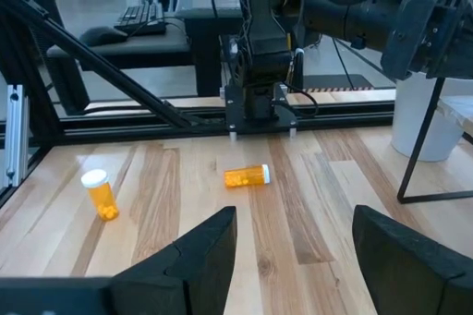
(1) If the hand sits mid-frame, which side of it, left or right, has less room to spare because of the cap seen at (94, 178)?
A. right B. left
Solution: B. left
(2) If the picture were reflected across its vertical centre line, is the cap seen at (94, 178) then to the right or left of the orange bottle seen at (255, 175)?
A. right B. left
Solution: A. right
